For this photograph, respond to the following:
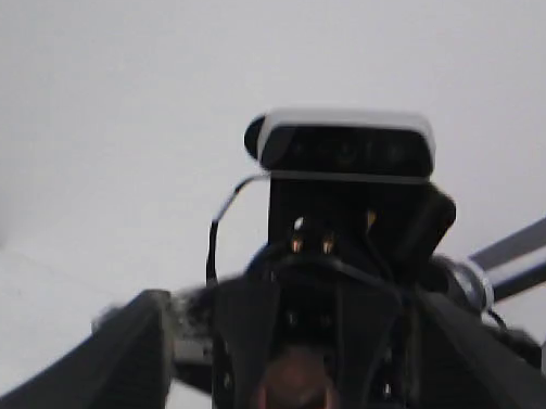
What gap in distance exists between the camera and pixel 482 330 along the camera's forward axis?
0.098 meters

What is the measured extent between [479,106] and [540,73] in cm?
7.0

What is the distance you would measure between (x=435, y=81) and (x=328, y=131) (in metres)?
0.441

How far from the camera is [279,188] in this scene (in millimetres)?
232

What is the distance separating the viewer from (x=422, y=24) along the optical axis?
0.590 m

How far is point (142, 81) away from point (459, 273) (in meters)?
0.498

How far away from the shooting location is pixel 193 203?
2.443 feet

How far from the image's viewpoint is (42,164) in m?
0.775

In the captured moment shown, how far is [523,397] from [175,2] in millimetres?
653

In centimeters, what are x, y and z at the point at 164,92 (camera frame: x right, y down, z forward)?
(-14.1, -14.6, 69.5)

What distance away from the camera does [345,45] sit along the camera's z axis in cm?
61.9

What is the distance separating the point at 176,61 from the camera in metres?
0.676

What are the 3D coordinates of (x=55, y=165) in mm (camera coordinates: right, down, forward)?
(-309, -56, 770)

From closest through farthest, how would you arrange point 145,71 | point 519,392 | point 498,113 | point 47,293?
1. point 519,392
2. point 498,113
3. point 145,71
4. point 47,293

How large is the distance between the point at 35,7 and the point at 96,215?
29.1 centimetres

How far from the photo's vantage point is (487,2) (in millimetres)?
566

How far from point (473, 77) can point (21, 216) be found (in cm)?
66.0

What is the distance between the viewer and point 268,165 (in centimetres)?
22.6

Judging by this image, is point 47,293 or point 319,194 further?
point 47,293

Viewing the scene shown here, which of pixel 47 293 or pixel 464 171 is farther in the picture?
pixel 47 293

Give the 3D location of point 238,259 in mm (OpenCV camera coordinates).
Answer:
(-49, 79, 767)

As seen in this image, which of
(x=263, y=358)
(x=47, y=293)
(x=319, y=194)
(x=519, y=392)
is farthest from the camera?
(x=47, y=293)

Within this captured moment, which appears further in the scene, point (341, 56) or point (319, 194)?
point (341, 56)
